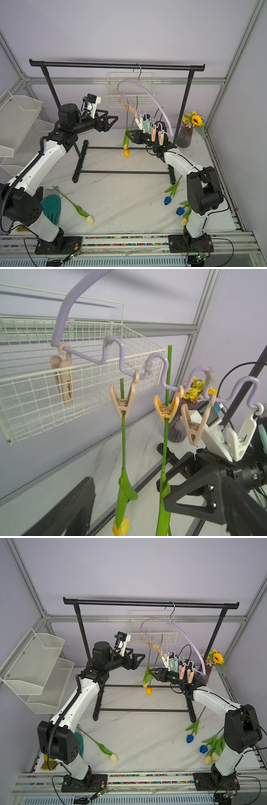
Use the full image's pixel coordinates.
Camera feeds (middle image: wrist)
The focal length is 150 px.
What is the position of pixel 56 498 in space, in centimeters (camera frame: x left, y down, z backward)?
(19.6, 23.9, -44.5)

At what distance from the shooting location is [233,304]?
52.1 centimetres

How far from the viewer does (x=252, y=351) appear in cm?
51.5

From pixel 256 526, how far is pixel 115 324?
1.263 ft

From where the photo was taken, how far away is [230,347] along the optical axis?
22.47 inches

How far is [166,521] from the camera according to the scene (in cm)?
20.8

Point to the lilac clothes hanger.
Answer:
(62,312)

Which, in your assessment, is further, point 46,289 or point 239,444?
point 46,289

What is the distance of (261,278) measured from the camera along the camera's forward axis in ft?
1.438

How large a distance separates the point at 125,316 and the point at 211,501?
0.420 meters

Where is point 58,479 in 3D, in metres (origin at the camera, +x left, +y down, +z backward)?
(0.211, 0.208, -0.483)

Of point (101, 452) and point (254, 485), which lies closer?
point (254, 485)

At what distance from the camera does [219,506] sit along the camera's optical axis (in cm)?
17.6

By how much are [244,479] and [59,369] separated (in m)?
0.268

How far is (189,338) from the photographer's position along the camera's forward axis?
26.50 inches

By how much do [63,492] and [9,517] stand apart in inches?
4.30

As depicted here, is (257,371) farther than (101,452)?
No

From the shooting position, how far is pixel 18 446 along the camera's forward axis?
0.415 m
